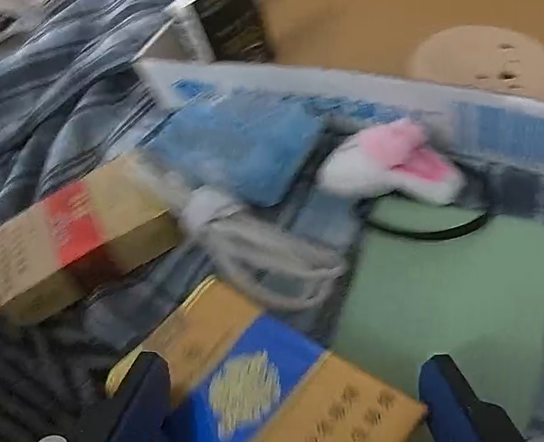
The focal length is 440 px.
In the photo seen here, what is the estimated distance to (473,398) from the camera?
0.086m

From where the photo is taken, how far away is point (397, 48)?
227mm

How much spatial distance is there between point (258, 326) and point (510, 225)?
3.62 inches

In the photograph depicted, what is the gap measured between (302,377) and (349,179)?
7.7 centimetres

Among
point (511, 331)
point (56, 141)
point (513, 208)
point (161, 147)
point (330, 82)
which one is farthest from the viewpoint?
point (56, 141)

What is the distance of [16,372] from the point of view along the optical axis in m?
0.147

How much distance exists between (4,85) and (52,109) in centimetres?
7.9

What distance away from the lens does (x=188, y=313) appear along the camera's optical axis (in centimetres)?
13.1

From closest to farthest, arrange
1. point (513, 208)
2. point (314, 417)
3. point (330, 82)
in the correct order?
1. point (314, 417)
2. point (513, 208)
3. point (330, 82)

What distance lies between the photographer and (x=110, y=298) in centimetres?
17.6

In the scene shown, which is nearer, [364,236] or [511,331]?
[511,331]

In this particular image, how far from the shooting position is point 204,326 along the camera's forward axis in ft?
0.416

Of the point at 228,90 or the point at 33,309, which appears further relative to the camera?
the point at 228,90

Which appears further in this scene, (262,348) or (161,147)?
(161,147)

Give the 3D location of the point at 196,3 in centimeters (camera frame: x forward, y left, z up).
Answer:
(19.7, 3.8, 10.9)

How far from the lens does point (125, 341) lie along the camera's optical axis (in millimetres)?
158

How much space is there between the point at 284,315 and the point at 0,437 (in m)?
0.122

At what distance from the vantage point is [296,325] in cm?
15.2

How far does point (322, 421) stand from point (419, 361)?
0.044m

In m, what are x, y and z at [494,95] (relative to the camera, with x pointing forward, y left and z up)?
(0.138, -0.079, 0.046)

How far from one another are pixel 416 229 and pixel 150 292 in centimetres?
11.1

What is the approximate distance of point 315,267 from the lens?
15.7 centimetres

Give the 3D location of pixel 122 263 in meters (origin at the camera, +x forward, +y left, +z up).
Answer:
(0.182, 0.065, -0.018)
